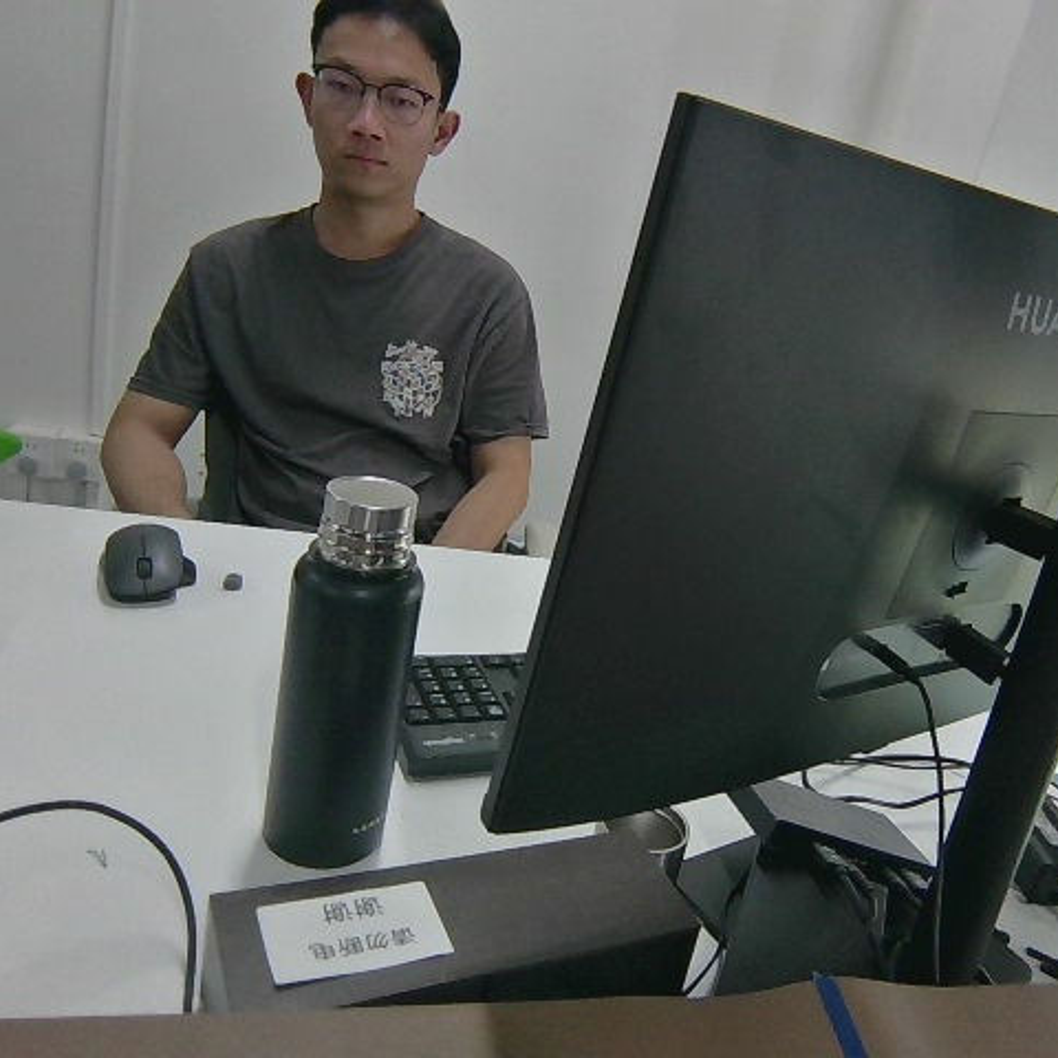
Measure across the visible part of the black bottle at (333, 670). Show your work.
Physical span ≈ 6.5 cm
Edge pixels: (284, 664), (404, 679)
Apparent span = √((404 − 284)² + (679 − 664)²) = 121 px
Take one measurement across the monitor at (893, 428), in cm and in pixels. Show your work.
Physical span ≈ 31.1 cm
Edge pixels: (782, 774), (971, 187)
Apparent span = √((971 − 782)² + (774 − 187)²) = 617 px
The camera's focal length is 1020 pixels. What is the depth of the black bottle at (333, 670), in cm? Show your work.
Distance = focal length × physical span / apparent span = 1020 × 6.5 / 121 = 54.8 cm
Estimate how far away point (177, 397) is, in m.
1.313
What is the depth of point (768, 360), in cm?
40.6
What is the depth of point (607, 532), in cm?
40.0
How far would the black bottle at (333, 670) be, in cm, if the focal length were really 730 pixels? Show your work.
Distance = focal length × physical span / apparent span = 730 × 6.5 / 121 = 39.2 cm
